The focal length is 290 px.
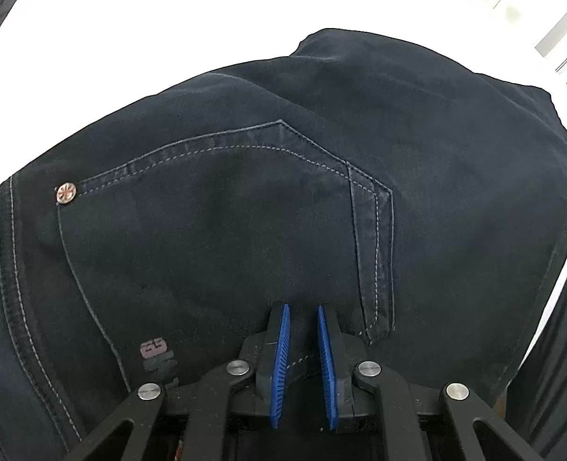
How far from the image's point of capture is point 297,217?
122 mm

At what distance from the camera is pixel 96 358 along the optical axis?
8.2 cm

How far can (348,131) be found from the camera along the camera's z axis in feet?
0.471

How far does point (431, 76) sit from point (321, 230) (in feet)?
0.485

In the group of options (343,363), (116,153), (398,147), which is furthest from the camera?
(398,147)

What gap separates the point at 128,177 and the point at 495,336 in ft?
0.653

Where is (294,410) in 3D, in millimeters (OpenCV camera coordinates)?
(3, 70, 98)

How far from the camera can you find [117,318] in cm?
8.9

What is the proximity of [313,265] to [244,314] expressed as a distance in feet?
0.115

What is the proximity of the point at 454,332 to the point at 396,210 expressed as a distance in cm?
7.1

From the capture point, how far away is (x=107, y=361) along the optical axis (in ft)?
0.274

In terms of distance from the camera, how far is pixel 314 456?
0.302 ft

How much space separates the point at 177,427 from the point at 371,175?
129 millimetres

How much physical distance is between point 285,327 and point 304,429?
0.151 feet

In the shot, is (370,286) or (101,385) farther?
(370,286)

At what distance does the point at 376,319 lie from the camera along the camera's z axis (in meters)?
0.120

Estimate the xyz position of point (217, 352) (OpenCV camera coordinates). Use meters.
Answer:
(-0.025, 0.044, 0.098)

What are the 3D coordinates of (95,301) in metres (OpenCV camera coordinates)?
(-0.069, 0.024, 0.088)

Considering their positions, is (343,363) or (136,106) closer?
(343,363)

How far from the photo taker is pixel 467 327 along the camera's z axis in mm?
125

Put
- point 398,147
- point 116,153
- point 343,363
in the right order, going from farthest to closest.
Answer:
point 398,147
point 116,153
point 343,363

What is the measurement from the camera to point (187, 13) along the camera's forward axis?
0.217m
